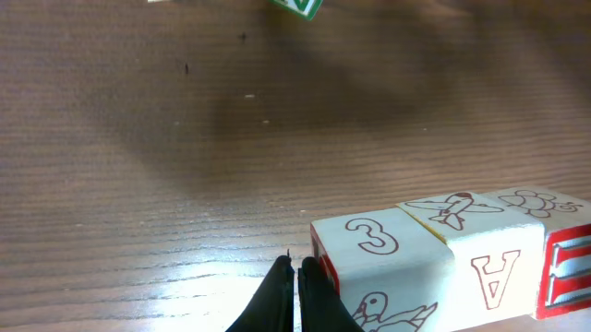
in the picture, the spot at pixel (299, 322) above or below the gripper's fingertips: below
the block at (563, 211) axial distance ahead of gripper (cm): 0.7
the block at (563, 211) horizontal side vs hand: right
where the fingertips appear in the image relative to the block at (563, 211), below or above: below
